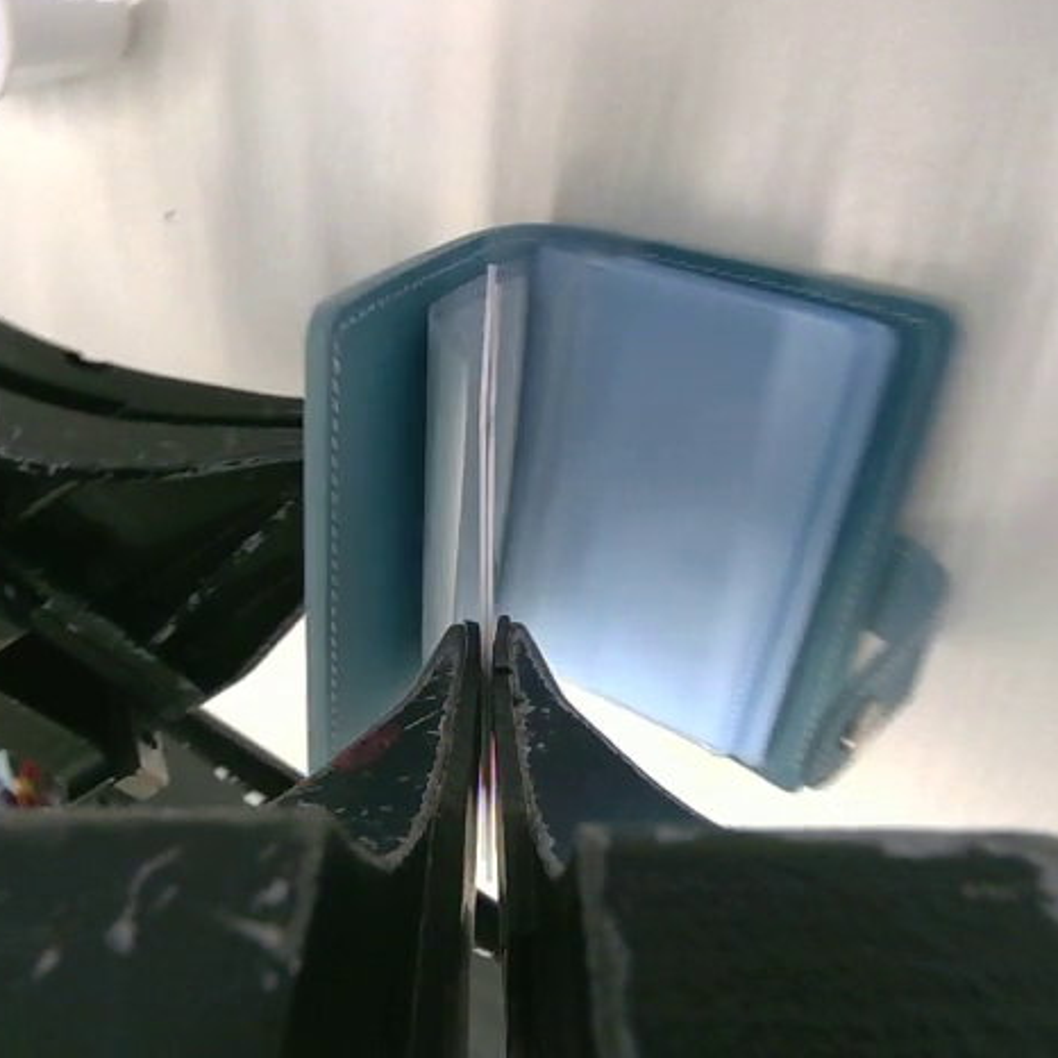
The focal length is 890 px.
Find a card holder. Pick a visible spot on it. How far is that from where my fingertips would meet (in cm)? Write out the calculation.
Where the fingertips would meet: at (490, 641), depth ≈ 14.9 cm
Card holder: at (773, 564), depth ≈ 17.4 cm
Ahead = object depth - fingertip depth = 17.4 - 14.9 = 2.5 cm
Right of the fingertips ≈ 5.4 cm
Down from the fingertips ≈ -1.2 cm
Straight-line distance = √(ahead² + right² + down²) = √(2.5² + 5.4² + (-1.2)²) = 6.1 cm
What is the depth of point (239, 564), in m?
0.192
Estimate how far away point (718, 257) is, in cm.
16.3
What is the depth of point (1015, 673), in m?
0.157
